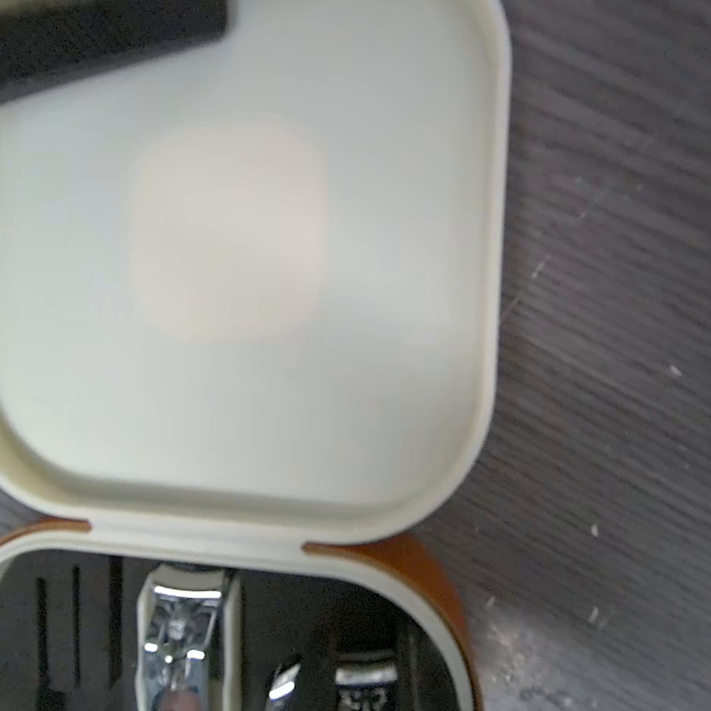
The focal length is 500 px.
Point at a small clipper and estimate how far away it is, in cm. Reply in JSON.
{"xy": [180, 600], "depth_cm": 9.5}
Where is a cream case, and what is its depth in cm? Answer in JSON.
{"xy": [230, 217], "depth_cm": 9.0}
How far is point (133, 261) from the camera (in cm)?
9.2
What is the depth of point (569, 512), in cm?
10.1
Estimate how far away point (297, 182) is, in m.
0.09
